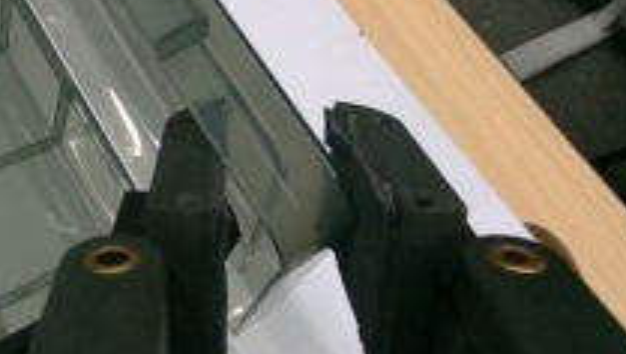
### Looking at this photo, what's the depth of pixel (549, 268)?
0.074 m.

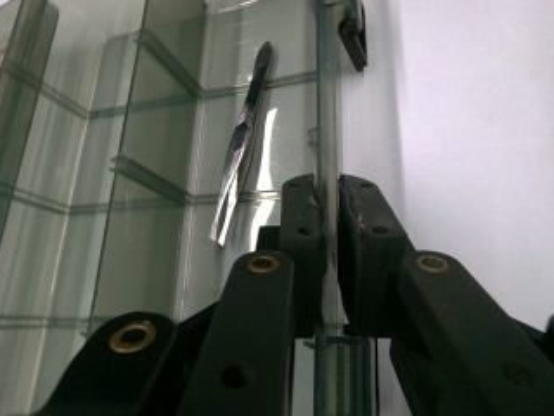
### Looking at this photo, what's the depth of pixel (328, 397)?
0.073 m.

